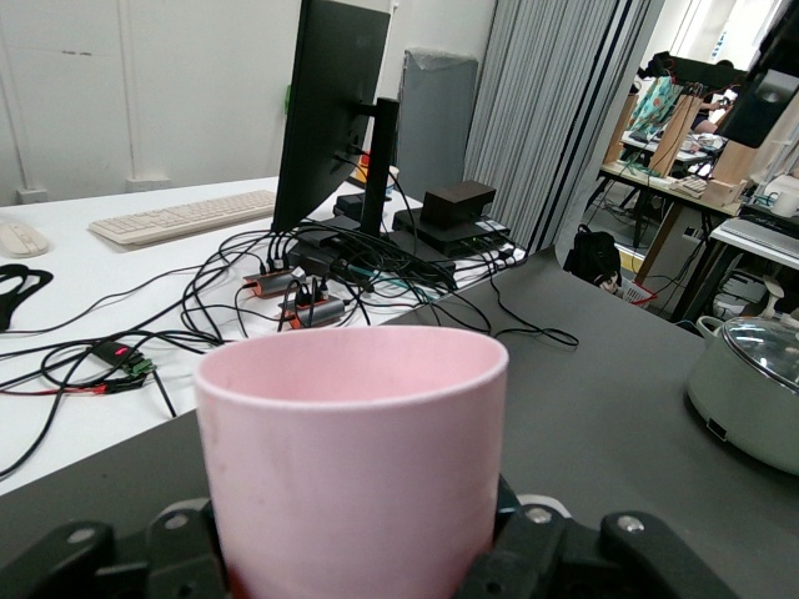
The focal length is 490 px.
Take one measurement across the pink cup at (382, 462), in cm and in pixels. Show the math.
Physical size ≈ 6.1 cm
Endpoints: (205, 462), (499, 462)
Size in the image = 499 − 205 = 294 px
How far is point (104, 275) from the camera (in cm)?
81.3
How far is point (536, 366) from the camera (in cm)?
82.3
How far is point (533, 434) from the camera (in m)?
0.677
